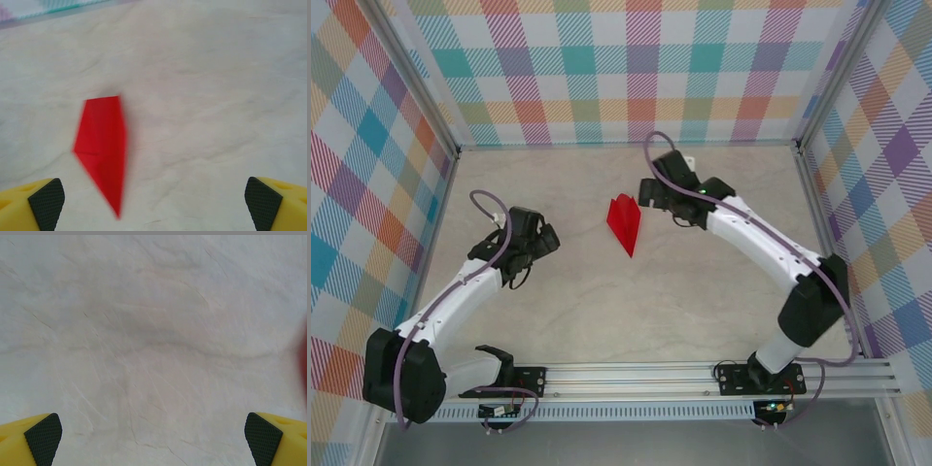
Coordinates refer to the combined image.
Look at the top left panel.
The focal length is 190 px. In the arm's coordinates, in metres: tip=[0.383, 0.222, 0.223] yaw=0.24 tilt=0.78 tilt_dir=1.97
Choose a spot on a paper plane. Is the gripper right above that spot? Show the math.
Paper plane: pixel (103, 149)
Spot straight below the gripper: (176, 179)
Gap right in the image ≈ -0.110 m
Gap up in the image ≈ 0.047 m
Image right, in the arm's axes = (cos(yaw), sin(yaw)) = (cos(0.24), sin(0.24)) = (0.971, 0.238)
Image up, in the arm's axes = (-sin(yaw), cos(yaw)) = (-0.238, 0.971)
Move = gap right * image right + gap up * image up = -0.110 * (0.971, 0.238) + 0.047 * (-0.238, 0.971) = (-0.118, 0.019) m
New position = tip + move = (0.383, 0.222) + (-0.118, 0.019) = (0.265, 0.241) m
Distance to move = sqrt((-0.118)^2 + 0.019^2) = 0.120 m
Lined up (within 0.02 m)? 0.120 >= 0.02, so no
